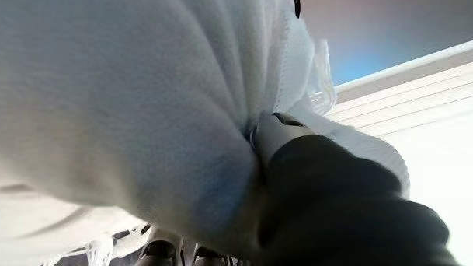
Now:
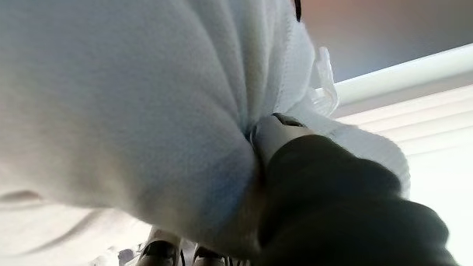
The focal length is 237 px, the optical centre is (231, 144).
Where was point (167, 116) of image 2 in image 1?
moved
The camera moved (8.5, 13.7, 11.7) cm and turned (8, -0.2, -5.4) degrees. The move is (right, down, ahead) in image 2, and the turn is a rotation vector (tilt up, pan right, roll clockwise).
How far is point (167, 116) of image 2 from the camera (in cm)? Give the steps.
Same point in image 1: it moved, so can't triangulate
Depth by eye ≈ 6.8 cm
